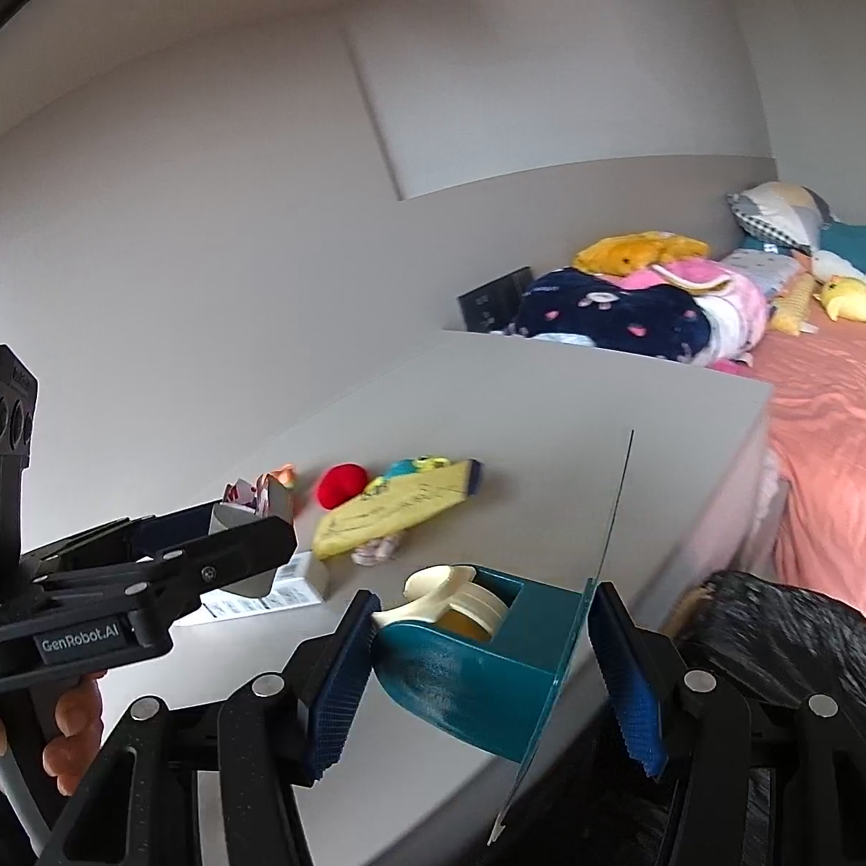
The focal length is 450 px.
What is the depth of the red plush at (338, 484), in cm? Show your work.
Physical size ~ 4.8 cm
Edge pixels: (316, 497), (365, 470)
Size in pixels = sqrt((365 - 316)**2 + (497 - 470)**2) = 56 px
Distance from the camera = focal length * physical size / size in pixels = 450 * 4.8 / 56 = 38.6 cm
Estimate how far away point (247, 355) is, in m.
0.49
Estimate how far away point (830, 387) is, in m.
0.73
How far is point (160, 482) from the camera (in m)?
0.46
